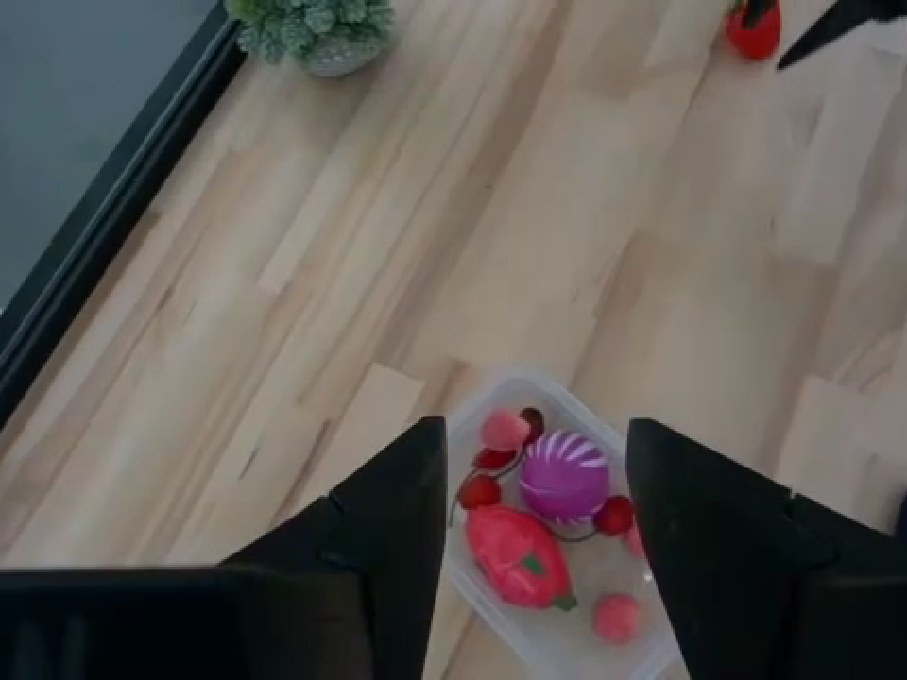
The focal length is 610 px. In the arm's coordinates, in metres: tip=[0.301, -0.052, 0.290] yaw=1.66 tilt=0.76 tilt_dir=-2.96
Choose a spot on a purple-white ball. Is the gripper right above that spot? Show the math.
Purple-white ball: pixel (564, 473)
Where the gripper would land: (543, 556)
Gap right in the picture ≈ 0.013 m
Gap up in the picture ≈ 0.045 m
Picture right, in the arm's axes = (cos(yaw), sin(yaw)) = (cos(1.66), sin(1.66)) = (-0.089, 0.996)
Picture up, in the arm's axes = (-sin(yaw), cos(yaw)) = (-0.996, -0.089)
Move = gap right × picture right + gap up × picture up = 0.013 × (-0.089, 0.996) + 0.045 × (-0.996, -0.089) = (-0.046, 0.009) m
New position = tip + move = (0.301, -0.052) + (-0.046, 0.009) = (0.255, -0.043) m
Length of the move = √((-0.046)² + 0.009²) = 0.047 m
Lined up (within 0.02 m)? 0.047 ≥ 0.02, so no
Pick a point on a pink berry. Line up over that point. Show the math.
Pink berry: pixel (505, 427)
Where the gripper would land: (543, 556)
Gap right in the picture ≈ -0.020 m
Gap up in the picture ≈ 0.076 m
Picture right, in the arm's axes = (cos(yaw), sin(yaw)) = (cos(1.66), sin(1.66)) = (-0.089, 0.996)
Picture up, in the arm's axes = (-sin(yaw), cos(yaw)) = (-0.996, -0.089)
Move = gap right × picture right + gap up × picture up = -0.020 × (-0.089, 0.996) + 0.076 × (-0.996, -0.089) = (-0.074, -0.027) m
New position = tip + move = (0.301, -0.052) + (-0.074, -0.027) = (0.227, -0.079) m
Length of the move = √((-0.074)² + (-0.027)²) = 0.079 m
Lined up already (within 0.02 m)? 0.079 ≥ 0.02, so no
